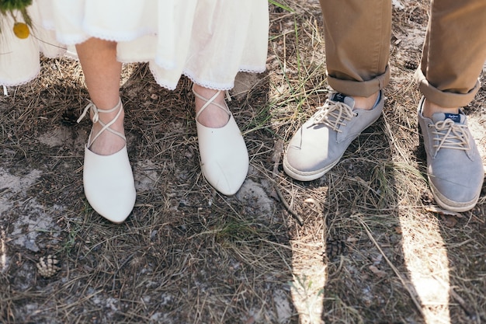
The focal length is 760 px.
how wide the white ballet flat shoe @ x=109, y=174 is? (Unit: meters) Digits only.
0.08
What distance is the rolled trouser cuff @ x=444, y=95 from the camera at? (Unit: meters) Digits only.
1.33
